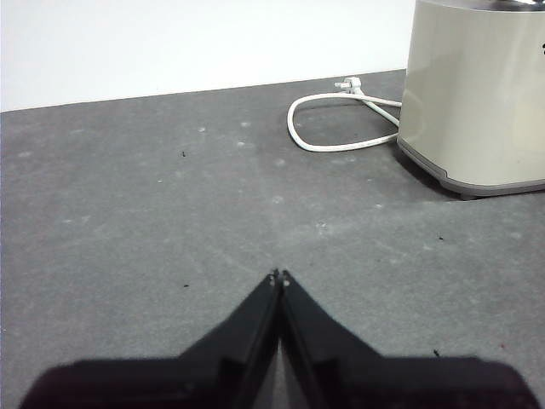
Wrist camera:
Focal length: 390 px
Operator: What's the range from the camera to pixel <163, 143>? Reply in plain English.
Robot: 0.538 meters.
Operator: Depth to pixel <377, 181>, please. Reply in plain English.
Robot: Looks like 0.424 meters.
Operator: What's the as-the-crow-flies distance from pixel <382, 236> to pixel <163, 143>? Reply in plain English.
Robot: 0.338 meters
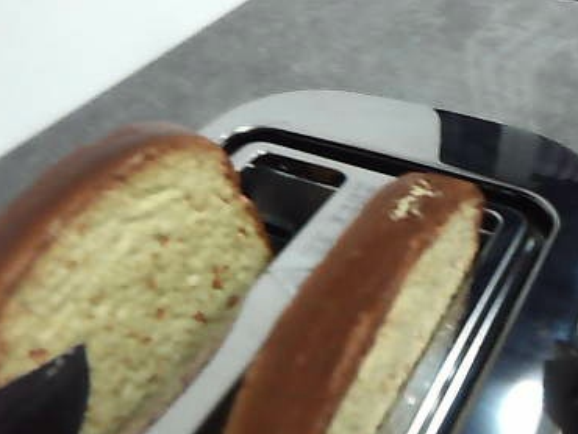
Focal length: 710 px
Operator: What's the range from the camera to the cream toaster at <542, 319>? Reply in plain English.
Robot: 0.181 meters.
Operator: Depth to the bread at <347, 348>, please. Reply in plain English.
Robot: Looks like 0.132 meters.
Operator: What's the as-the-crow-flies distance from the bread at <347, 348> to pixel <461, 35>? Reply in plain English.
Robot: 0.658 meters
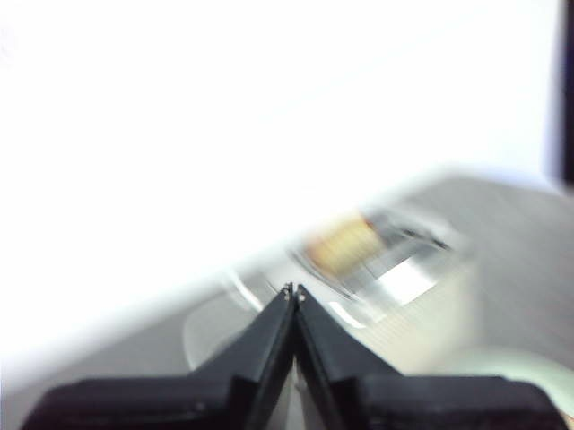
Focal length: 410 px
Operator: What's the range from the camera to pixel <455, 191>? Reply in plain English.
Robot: 1.015 meters.
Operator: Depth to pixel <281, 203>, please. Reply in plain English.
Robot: Looks like 0.970 meters.
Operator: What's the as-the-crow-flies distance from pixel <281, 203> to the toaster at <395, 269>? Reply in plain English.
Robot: 0.528 meters
